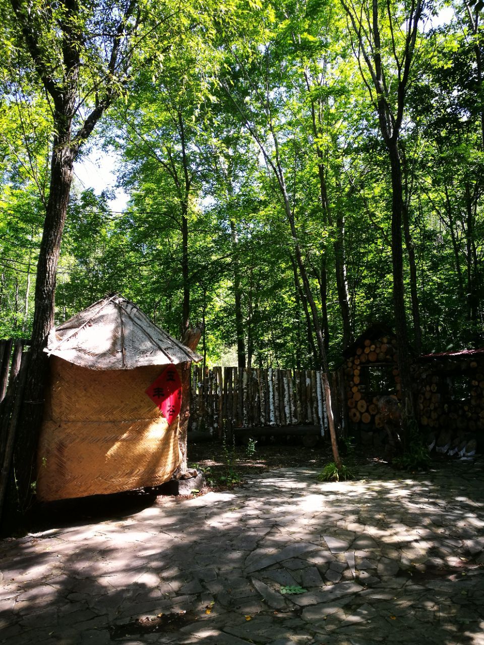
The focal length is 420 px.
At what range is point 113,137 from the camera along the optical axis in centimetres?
1163

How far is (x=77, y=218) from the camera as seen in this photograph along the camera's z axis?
10789 mm

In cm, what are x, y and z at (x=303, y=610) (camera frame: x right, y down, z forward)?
(41, 195, 283)

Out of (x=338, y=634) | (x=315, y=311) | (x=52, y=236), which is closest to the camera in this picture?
(x=338, y=634)

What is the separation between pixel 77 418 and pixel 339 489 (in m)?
3.60

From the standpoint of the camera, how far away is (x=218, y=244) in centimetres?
1176

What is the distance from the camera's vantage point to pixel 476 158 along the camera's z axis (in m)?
8.89

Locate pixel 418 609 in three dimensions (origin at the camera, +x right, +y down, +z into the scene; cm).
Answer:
(114, 186, 271)

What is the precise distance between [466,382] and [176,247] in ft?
32.4

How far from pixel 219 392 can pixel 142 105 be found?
7458 millimetres

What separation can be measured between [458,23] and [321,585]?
35.7 ft

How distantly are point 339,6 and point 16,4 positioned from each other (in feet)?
24.3

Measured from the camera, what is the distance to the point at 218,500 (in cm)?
534

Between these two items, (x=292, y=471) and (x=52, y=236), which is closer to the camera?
(x=52, y=236)

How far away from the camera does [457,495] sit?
528 cm

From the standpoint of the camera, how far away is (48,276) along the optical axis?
459 cm

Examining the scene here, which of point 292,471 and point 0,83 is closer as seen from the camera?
point 0,83

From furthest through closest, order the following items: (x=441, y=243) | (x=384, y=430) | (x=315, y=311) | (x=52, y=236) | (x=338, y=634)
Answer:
1. (x=441, y=243)
2. (x=384, y=430)
3. (x=315, y=311)
4. (x=52, y=236)
5. (x=338, y=634)

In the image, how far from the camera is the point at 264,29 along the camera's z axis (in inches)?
314

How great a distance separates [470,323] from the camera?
31.0 ft

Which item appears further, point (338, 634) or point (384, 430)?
point (384, 430)

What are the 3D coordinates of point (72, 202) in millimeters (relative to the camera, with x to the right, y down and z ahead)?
(-4489, -3182, 11086)

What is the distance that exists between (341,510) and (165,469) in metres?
2.12
